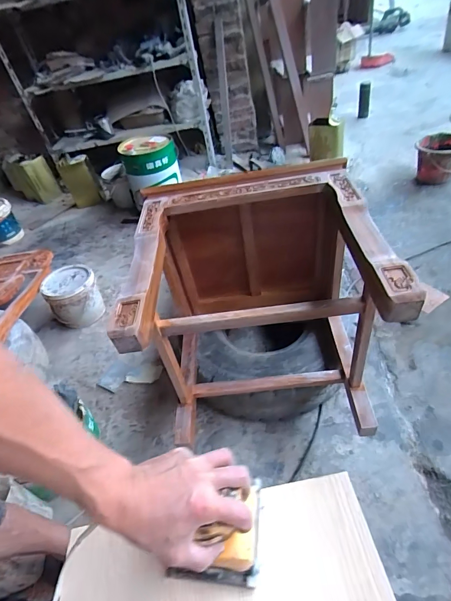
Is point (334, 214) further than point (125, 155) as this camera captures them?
No

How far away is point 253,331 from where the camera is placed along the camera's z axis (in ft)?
3.723

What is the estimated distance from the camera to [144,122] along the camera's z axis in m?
1.970

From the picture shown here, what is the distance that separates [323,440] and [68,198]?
2.006 m

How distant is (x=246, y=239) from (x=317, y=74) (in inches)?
53.79

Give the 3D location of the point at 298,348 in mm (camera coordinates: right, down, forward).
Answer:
(190, 126, 905)

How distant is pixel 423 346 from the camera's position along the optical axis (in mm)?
1029

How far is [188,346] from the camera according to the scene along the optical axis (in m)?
0.918

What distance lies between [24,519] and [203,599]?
15.66 inches

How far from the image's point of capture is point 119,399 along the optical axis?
1068mm

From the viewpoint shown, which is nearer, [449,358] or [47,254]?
[449,358]

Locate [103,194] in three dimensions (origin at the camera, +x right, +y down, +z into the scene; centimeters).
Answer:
(-71.5, -62.3, 203.6)

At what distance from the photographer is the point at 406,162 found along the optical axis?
1.604m

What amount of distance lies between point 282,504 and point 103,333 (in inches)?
38.95

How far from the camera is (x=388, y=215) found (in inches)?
58.70

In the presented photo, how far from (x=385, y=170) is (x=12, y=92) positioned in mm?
2137

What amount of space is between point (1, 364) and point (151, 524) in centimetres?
19.7

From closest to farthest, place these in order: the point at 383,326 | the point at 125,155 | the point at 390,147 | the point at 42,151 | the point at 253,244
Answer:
the point at 253,244 → the point at 383,326 → the point at 125,155 → the point at 390,147 → the point at 42,151

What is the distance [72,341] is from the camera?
1274mm

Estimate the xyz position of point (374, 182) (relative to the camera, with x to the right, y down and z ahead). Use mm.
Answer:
(723, -573, 1686)

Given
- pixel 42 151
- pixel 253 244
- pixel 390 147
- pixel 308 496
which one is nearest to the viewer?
pixel 308 496

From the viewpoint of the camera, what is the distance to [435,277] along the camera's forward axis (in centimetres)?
118.4
